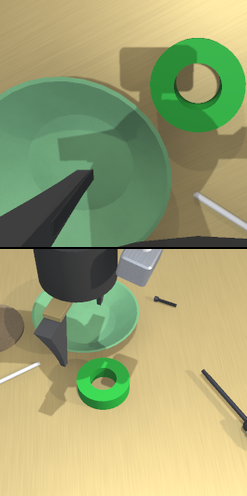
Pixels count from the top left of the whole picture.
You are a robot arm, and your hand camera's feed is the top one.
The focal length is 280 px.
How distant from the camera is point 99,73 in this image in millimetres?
212

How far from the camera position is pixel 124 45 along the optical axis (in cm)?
20.1

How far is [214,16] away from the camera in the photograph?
178mm

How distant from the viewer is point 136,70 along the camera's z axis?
0.20 m

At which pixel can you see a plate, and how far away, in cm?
[65, 141], 23.2 cm
